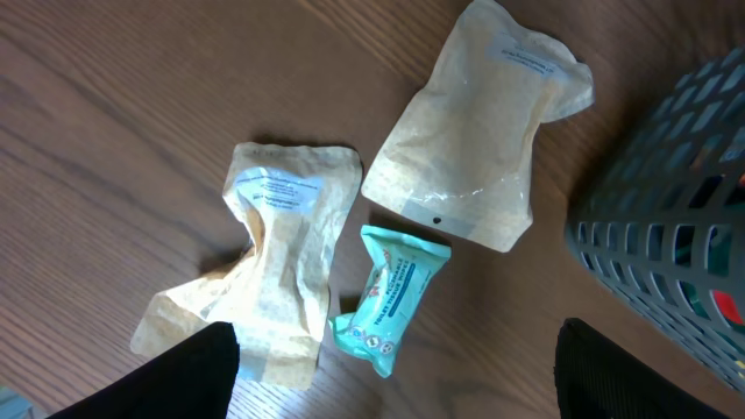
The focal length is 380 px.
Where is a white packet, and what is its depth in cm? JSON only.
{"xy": [510, 83], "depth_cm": 32.1}
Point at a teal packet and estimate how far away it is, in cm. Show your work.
Pixel: (368, 329)
Opposite edges: (349, 354), (409, 235)
Span in pixels = √((409 - 349)² + (354 - 235)²) = 133 px
Real span ≈ 12.1 cm
Depth = focal length · real span / span in pixels = 380 · 12.1 / 133 = 34.6 cm
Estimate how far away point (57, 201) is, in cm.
34.6
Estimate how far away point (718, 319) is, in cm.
19.6
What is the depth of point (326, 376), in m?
0.365
